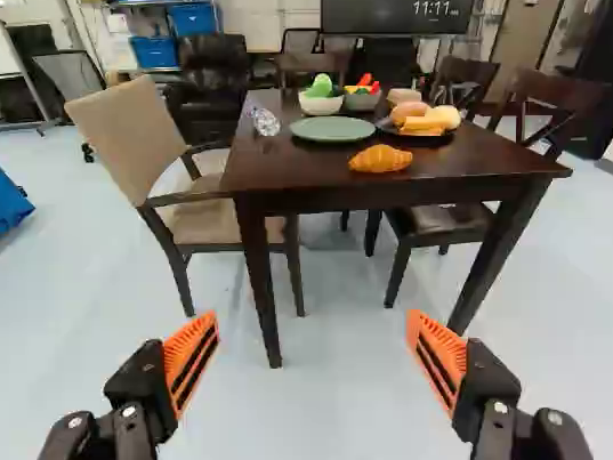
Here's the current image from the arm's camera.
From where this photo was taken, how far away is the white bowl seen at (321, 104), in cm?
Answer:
99 cm
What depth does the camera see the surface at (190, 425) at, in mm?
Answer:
812 mm
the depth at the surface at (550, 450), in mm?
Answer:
85 mm
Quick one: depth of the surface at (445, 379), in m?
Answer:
0.13 m
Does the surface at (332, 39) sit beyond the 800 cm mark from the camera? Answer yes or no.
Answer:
no
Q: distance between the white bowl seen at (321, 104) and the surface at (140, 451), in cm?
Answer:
105 cm
